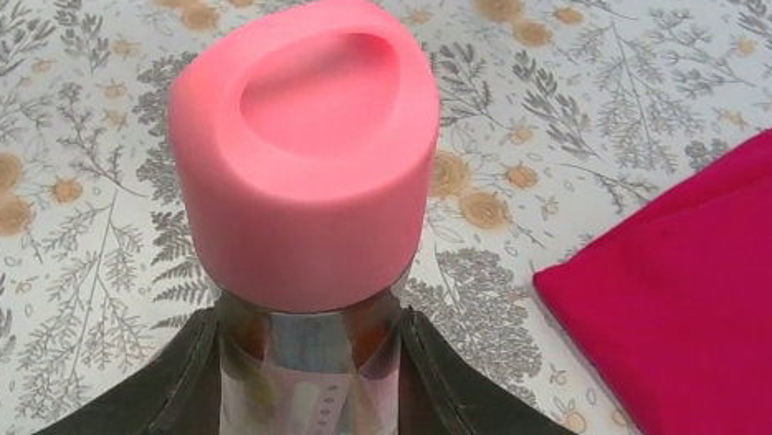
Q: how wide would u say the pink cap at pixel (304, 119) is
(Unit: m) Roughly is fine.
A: Best guess: 0.04 m.
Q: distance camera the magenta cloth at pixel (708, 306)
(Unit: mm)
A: 352 mm from the camera.
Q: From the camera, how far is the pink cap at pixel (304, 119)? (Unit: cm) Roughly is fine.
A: Somewhere near 9 cm.
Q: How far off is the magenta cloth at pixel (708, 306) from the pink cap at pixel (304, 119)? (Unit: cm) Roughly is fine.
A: About 34 cm, straight-line.
